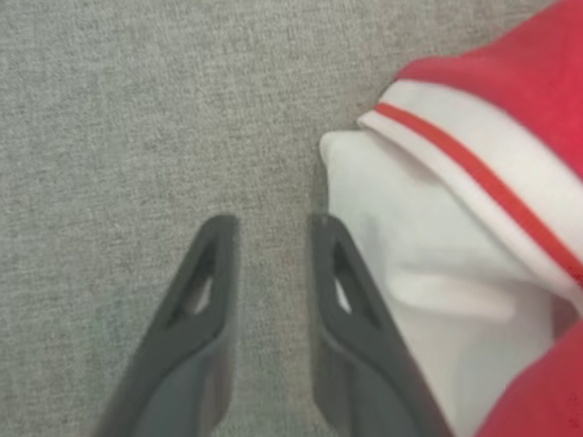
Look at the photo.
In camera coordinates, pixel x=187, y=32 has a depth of 18.9 centimeters.
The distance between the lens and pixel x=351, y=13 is 19.5 centimeters.
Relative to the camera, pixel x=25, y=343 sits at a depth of 17.3 centimeters.
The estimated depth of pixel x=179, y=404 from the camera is 7.3 centimeters.
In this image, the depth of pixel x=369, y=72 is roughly 19.3 centimeters.
